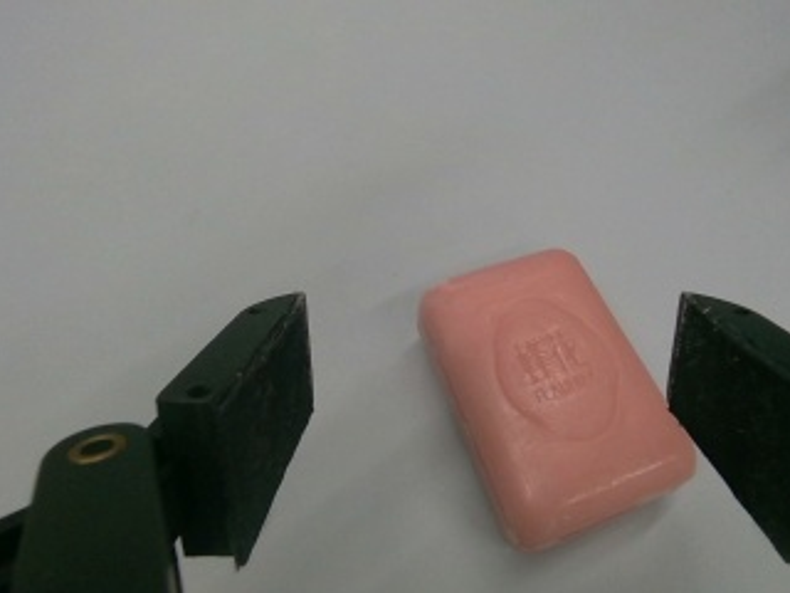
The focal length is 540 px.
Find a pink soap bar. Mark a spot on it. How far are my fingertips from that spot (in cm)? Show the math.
Where the fingertips would meet: pixel (483, 327), depth ~ 11.2 cm
Pink soap bar: pixel (578, 438), depth ~ 13.5 cm
Forward = object depth - fingertip depth = 13.5 - 11.2 = 2.3 cm
Right of the fingertips ~ 2.6 cm
Down from the fingertips ~ 2.9 cm
Distance = sqrt(forward**2 + right**2 + down**2) = sqrt(2.3**2 + 2.6**2 + 2.9**2) = 4.5 cm
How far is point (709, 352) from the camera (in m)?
0.087
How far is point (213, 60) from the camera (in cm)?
25.1
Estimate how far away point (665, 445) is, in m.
0.136
